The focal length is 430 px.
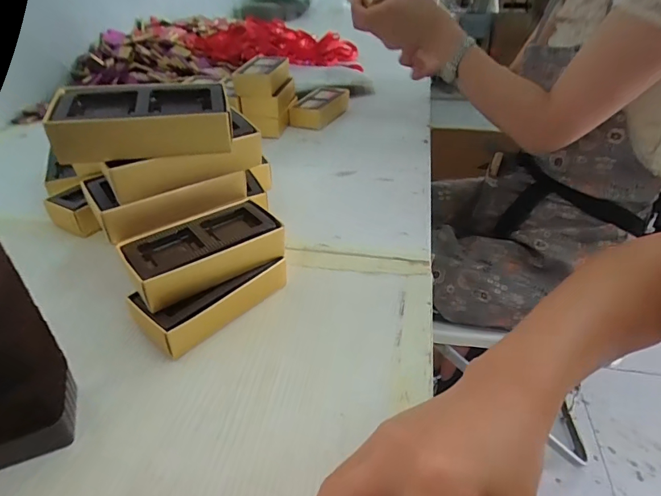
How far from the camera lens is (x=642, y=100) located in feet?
1.86

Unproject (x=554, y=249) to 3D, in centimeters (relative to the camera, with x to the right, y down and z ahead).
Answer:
(35.3, 0.3, 68.2)

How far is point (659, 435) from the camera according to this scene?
102.1cm

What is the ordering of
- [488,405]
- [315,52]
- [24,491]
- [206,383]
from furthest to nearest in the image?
[315,52], [206,383], [24,491], [488,405]

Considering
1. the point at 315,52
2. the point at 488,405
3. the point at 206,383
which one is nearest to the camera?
the point at 488,405

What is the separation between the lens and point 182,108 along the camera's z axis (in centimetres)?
31.6

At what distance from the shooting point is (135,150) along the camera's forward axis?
0.30 meters

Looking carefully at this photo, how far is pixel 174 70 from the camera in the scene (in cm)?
88.0

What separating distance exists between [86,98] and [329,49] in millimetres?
848

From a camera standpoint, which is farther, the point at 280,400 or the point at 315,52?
the point at 315,52

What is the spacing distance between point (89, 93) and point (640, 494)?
1.22m

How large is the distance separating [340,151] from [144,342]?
37.8 centimetres

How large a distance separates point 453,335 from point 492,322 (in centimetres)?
7.0

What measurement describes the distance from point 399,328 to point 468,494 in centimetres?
17.3

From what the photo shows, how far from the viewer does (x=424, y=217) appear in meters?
0.47

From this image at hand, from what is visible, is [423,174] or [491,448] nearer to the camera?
[491,448]

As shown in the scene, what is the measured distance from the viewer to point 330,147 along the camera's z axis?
0.62 meters

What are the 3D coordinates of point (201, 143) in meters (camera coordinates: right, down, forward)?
(-0.091, -0.074, 0.306)

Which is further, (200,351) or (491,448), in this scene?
(200,351)

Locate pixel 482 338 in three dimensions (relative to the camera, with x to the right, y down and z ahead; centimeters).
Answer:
(26.1, 15.6, 74.2)

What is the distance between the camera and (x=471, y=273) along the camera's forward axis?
71.0 cm

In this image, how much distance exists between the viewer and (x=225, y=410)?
285mm

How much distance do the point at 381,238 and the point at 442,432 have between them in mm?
287
